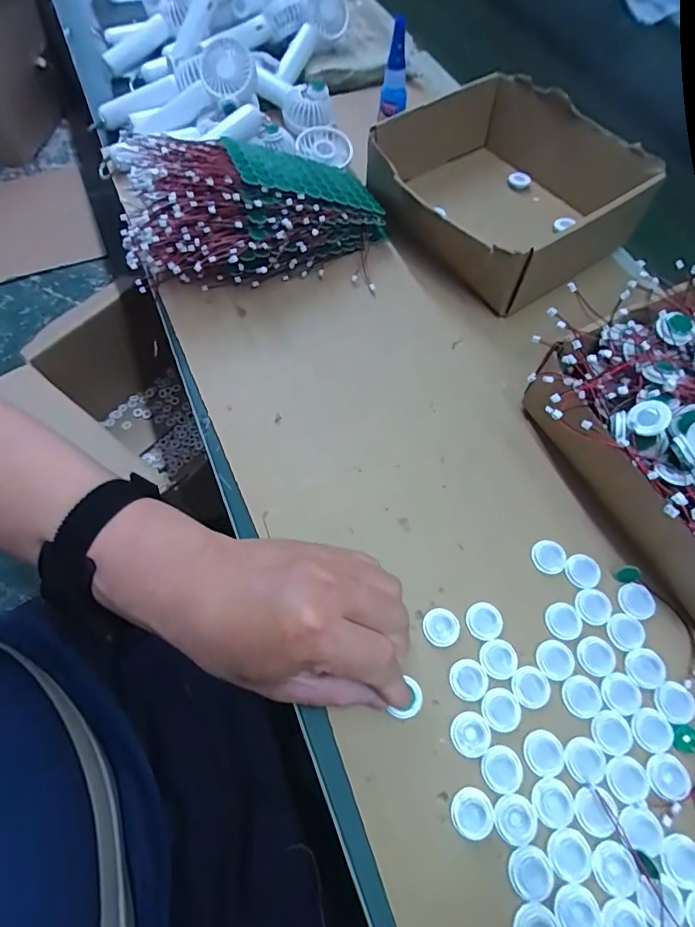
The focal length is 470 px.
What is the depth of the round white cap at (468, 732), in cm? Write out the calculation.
Edges: (470, 711), (470, 759)
Real span ≈ 2.8 cm
Span in pixels = 759 - 711 = 48 px
Distance from the camera = focal length · real span / span in pixels = 470 · 2.8 / 48 = 27.4 cm
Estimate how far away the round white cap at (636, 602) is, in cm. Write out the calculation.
Edges: (618, 602), (655, 602)
Real span ≈ 2.5 cm
Span in pixels = 655 - 618 = 37 px
Distance from the camera = focal length · real span / span in pixels = 470 · 2.5 / 37 = 31.8 cm
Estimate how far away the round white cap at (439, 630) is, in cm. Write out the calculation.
Edges: (441, 607), (441, 648)
Real span ≈ 2.6 cm
Span in pixels = 648 - 607 = 41 px
Distance from the camera = focal length · real span / span in pixels = 470 · 2.6 / 41 = 29.8 cm
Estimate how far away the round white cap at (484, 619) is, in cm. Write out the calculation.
Edges: (484, 602), (484, 642)
Real span ≈ 2.5 cm
Span in pixels = 642 - 602 = 40 px
Distance from the camera = focal length · real span / span in pixels = 470 · 2.5 / 40 = 29.4 cm
